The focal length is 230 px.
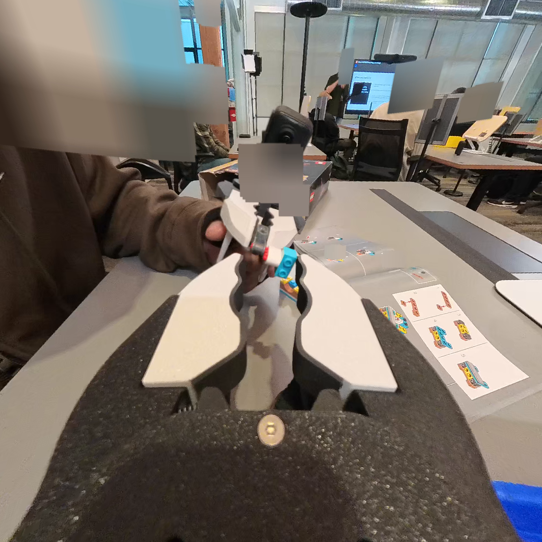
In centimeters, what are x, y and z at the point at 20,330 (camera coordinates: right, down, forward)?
(-25.2, 6.0, 22.9)

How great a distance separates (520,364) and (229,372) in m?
0.309

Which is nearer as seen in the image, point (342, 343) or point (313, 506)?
point (313, 506)

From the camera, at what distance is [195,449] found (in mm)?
47

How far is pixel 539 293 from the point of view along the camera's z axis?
1.013ft

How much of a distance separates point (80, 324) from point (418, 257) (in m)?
0.492

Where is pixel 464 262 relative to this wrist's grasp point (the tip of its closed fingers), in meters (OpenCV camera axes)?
(0.321, -0.007, 0.233)

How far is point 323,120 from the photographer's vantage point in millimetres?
3589

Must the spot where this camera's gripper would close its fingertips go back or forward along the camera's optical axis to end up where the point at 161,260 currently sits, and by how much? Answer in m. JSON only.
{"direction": "forward", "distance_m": 0.192}

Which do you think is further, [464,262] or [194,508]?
[464,262]

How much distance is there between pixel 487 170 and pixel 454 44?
5.540 meters

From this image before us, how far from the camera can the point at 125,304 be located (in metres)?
0.285

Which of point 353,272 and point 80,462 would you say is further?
point 353,272

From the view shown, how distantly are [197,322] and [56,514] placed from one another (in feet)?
0.162

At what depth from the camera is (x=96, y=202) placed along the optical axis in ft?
1.062

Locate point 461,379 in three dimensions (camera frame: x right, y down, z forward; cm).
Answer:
(17.5, 10.0, 20.9)

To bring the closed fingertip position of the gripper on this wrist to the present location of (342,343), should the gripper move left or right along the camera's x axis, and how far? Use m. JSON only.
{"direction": "right", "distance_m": 0.024}

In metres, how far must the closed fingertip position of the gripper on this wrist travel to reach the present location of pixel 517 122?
5.504

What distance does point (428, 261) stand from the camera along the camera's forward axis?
1.233ft

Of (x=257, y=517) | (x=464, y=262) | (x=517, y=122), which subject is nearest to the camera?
(x=257, y=517)

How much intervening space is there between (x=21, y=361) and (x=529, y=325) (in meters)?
0.552

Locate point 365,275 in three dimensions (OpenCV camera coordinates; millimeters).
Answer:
(124, 7, 299)

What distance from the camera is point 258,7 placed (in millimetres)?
4615

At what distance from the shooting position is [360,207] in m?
0.574

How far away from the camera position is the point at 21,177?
226mm

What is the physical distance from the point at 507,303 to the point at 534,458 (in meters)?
0.201

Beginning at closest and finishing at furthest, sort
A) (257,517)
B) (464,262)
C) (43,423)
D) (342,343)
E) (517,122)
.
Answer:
(257,517) → (342,343) → (43,423) → (464,262) → (517,122)
